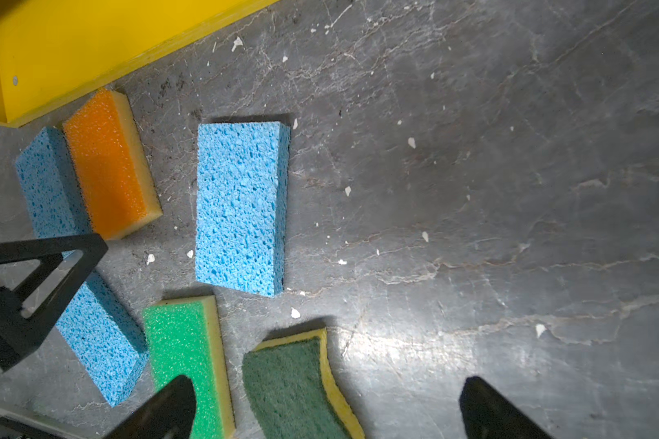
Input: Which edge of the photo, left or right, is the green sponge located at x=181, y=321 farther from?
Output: right
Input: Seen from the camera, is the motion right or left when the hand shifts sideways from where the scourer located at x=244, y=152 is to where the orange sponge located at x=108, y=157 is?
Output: left
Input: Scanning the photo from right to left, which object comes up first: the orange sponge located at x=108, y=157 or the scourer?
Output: the scourer
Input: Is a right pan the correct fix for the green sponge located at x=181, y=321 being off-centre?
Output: no
